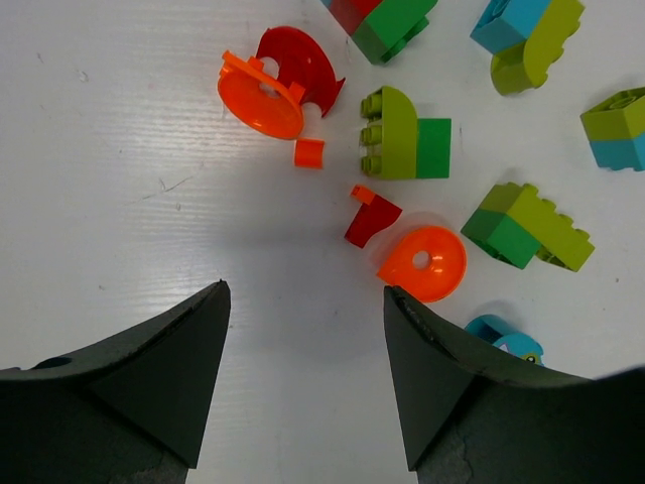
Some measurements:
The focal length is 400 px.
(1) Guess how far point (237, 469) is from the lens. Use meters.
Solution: approx. 0.267 m
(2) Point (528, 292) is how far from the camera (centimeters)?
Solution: approx. 27.2 cm
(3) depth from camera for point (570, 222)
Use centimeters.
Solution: approx. 23.4 cm
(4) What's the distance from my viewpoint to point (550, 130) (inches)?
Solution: approx. 9.9 in
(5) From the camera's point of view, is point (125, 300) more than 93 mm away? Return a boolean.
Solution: true
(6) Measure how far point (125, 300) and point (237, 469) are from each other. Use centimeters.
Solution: approx. 13.8 cm
